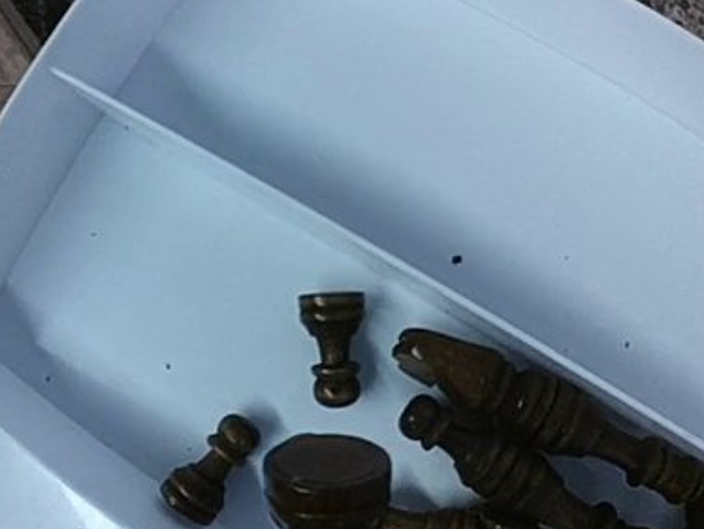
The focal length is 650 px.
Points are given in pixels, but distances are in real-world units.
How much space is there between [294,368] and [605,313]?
8.0 centimetres

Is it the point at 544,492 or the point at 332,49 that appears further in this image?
the point at 332,49

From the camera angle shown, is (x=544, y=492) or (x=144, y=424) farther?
(x=144, y=424)

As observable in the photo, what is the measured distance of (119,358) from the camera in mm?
164

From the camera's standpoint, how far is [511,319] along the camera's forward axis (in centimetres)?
15.8

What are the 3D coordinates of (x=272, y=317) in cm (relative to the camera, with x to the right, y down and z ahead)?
(-2.0, 1.3, 16.2)

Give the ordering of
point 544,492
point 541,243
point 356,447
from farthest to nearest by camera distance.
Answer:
point 541,243, point 544,492, point 356,447

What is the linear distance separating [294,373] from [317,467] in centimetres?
8.0

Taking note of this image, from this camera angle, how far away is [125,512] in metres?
0.133

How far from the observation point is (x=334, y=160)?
6.56 inches

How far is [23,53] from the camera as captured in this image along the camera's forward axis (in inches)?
6.09

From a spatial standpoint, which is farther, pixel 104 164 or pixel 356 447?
pixel 104 164

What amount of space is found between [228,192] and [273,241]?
18 millimetres

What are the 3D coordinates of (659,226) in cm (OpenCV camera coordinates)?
(8.2, -1.0, 15.8)

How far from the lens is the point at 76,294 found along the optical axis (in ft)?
0.548

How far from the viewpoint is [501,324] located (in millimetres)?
129

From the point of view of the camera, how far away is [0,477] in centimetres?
16.2

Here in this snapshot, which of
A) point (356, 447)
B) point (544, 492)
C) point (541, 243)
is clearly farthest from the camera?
point (541, 243)

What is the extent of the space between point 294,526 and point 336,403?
0.074 metres

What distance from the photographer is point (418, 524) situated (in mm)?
142

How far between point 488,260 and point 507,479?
2.13 inches

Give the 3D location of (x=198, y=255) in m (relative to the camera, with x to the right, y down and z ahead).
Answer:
(-0.040, -0.002, 0.166)

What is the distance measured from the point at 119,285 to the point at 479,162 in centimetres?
10.1
